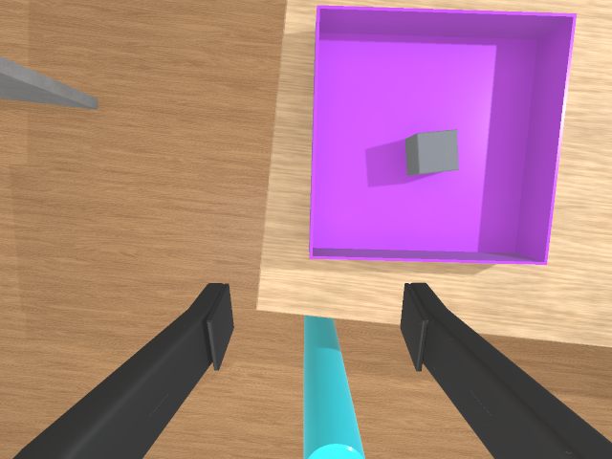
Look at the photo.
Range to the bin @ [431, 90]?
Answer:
0.41 m
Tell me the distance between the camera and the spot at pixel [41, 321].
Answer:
1.30 m
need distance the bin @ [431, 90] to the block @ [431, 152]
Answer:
0.09 m
